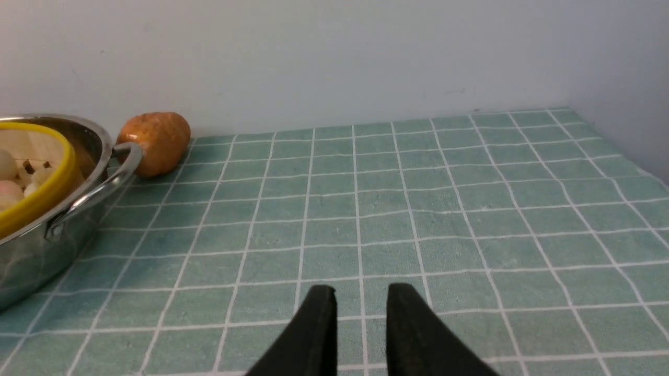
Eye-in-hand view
point <309, 33> vs point <447, 313> depth delta - 7.5 inches.
point <449, 340> distance from lens - 3.4 inches.
point <108, 261> distance from lens - 15.4 inches.
shallower of point <450, 195> and point <367, 254> - Point <367, 254>.
